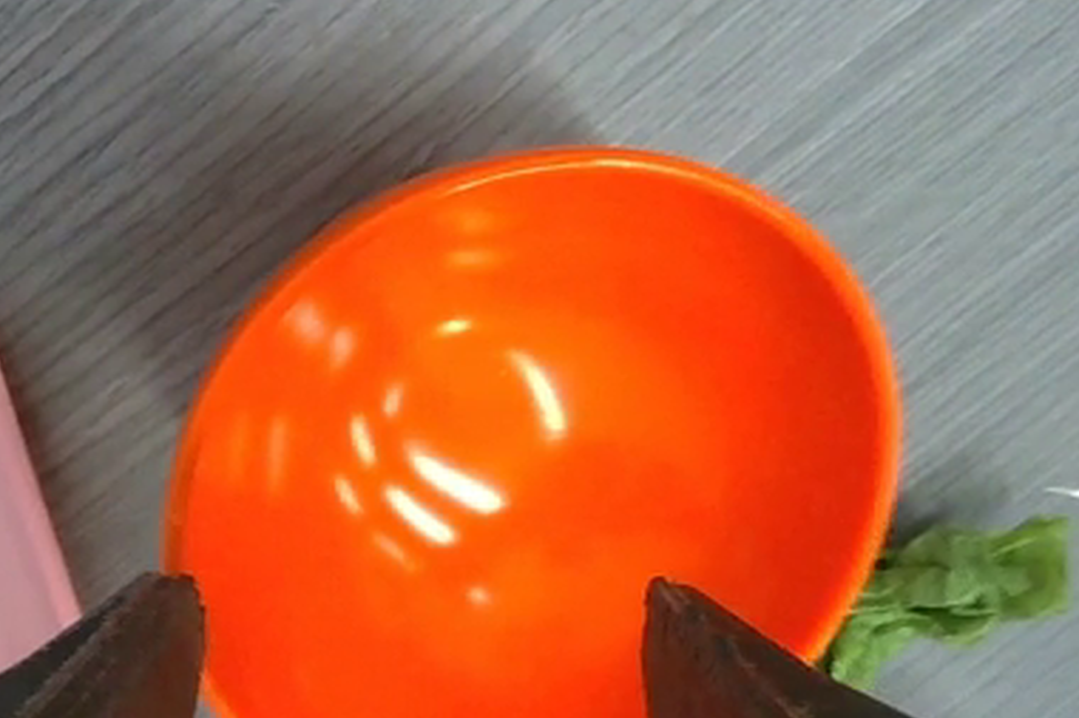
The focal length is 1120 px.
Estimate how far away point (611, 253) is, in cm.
17.1
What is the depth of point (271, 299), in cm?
14.3
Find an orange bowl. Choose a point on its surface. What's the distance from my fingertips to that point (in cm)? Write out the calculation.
Where the fingertips would meet: pixel (420, 600), depth: about 14.9 cm
Orange bowl: pixel (552, 378), depth: about 18.8 cm
Forward = object depth - fingertip depth = 18.8 - 14.9 = 3.9 cm
Right of the fingertips: about 2.1 cm
Down from the fingertips: about -3.2 cm
Distance = sqrt(forward^2 + right^2 + down^2) = sqrt(3.9^2 + 2.1^2 + (-3.2)^2) = 5.5 cm
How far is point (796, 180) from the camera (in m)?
0.210
